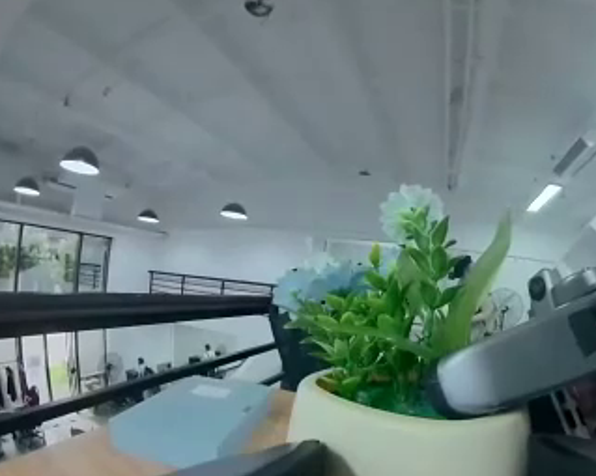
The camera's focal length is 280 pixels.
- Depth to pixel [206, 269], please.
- about 717.5 centimetres
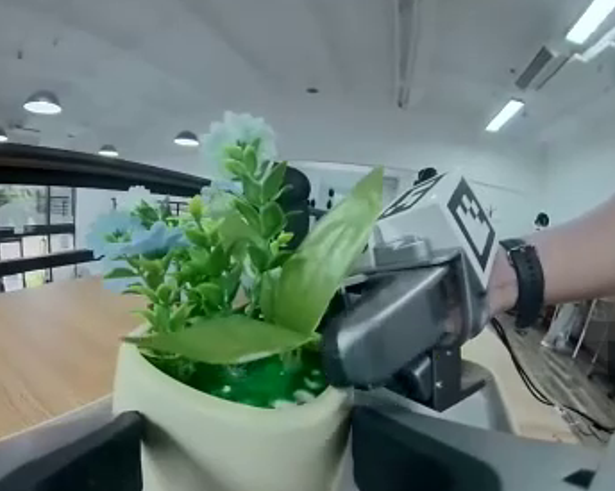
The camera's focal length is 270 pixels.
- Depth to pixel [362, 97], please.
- about 536.3 centimetres
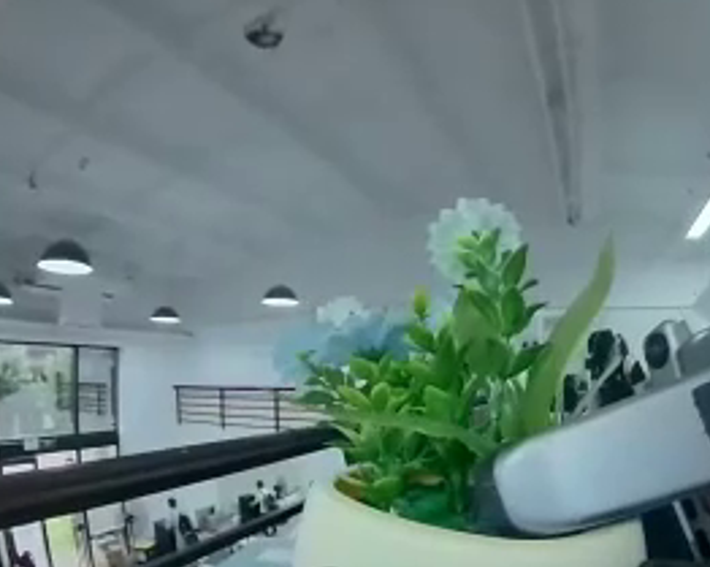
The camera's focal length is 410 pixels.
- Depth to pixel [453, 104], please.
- about 360.2 centimetres
